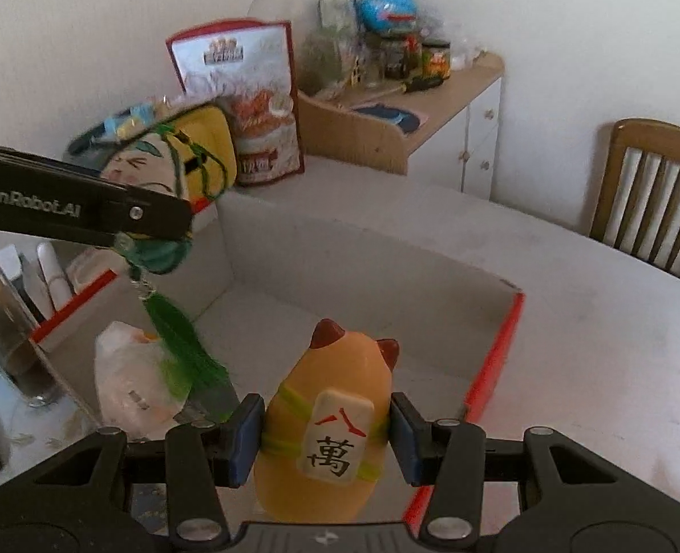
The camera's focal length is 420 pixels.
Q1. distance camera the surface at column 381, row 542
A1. About 5.2 centimeters.

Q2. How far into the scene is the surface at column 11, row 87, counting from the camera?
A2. About 38.4 centimeters.

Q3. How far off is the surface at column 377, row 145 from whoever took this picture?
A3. About 57.9 centimeters.

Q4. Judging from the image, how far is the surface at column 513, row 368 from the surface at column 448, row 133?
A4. About 48.9 centimeters.

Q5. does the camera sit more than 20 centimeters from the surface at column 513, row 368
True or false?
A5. True.

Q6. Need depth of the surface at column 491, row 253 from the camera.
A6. About 43.9 centimeters.

